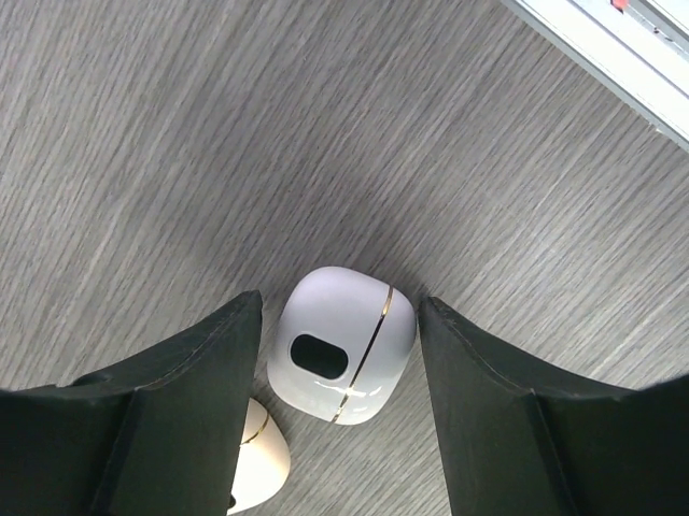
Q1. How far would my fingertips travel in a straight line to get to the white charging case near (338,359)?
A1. 0.8 inches

